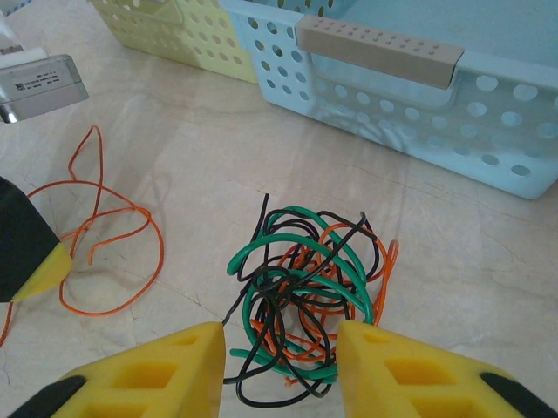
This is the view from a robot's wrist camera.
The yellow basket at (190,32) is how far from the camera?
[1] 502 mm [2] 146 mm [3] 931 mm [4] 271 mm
4
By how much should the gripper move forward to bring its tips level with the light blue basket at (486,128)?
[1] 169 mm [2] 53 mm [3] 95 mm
3
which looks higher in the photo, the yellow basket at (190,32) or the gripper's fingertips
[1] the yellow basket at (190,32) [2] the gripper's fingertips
1
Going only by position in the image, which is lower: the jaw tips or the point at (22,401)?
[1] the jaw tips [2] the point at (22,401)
2
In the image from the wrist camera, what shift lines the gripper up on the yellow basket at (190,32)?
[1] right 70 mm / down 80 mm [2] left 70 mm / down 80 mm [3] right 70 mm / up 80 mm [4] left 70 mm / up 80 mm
4
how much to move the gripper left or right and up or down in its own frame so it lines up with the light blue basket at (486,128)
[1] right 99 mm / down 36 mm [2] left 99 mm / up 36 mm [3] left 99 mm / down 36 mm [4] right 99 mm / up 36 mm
4
